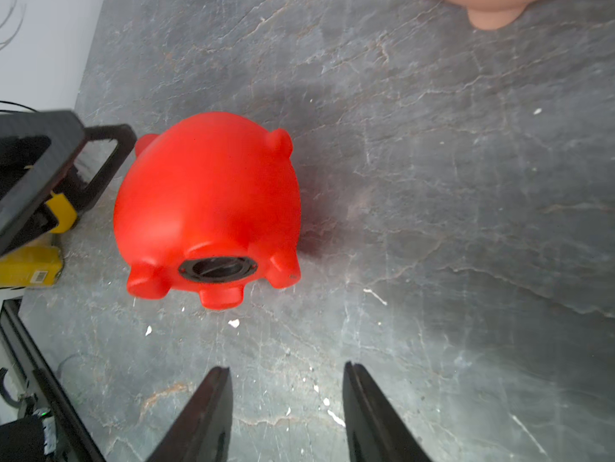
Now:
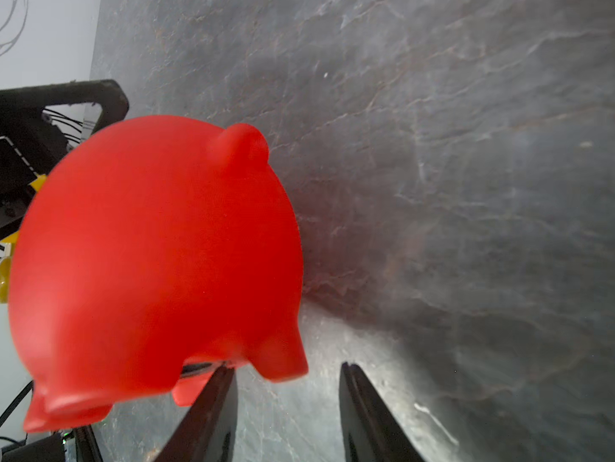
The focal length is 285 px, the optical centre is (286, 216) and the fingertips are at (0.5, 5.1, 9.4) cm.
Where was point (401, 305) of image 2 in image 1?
[356, 234]
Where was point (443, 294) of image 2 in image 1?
[379, 224]
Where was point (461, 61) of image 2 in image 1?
[388, 99]
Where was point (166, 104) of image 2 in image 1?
[175, 112]
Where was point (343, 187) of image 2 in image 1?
[321, 169]
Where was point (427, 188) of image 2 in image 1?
[371, 167]
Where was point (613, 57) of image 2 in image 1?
[451, 103]
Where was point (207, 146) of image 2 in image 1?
[265, 139]
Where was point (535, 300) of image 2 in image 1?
[422, 219]
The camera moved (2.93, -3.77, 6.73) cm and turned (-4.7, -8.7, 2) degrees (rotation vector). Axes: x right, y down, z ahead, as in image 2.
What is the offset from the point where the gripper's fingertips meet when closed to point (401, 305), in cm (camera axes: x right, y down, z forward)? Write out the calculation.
Match in image 1: (356, 234)
Lens distortion: small
Corrected for the turn = (356, 234) rotated by (4.7, 8.7, -2) degrees = (404, 208)
Parallax in y = 208 - 305 = -97 px
Pixels from centre = 208 - 216 = -8 px
Depth = (focal length * move down - pixels from centre * move ahead) / parallax = (285 * (-3.77) - (-8) * 6.73) / (-97) = (-1074.45 - (-53.84)) / (-97) = -1020.61 / (-97) = 10.5 cm
Right of the camera ~ 4.2 cm
Down from the camera ~ 3.0 cm
From the fingertips = (right, down, depth) - fingertips = (4.2, 3.0, 10.5) - (0.5, 5.1, 9.4) = (3.7, -2.1, 1.1) cm
Would the fingertips close on that exact spot? no
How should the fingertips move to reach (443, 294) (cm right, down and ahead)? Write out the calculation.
Match in image 1: (379, 224)
Lens distortion: small
Corrected for the turn = (379, 224) rotated by (4.7, 8.7, -2) degrees = (430, 196)
Parallax in y = 196 - 294 = -98 px
Pixels from centre = 196 - 216 = -20 px
Depth = (focal length * move down - pixels from centre * move ahead) / parallax = (285 * (-3.77) - (-20) * 6.73) / (-98) = (-1074.45 - (-134.6)) / (-98) = -939.85 / (-98) = 9.6 cm
Right of the camera ~ 5.3 cm
Down from the camera ~ 2.4 cm
From the fingertips = (right, down, depth) - fingertips = (5.3, 2.4, 9.6) - (0.5, 5.1, 9.4) = (4.8, -2.7, 0.2) cm
Would the fingertips close on that exact spot? no
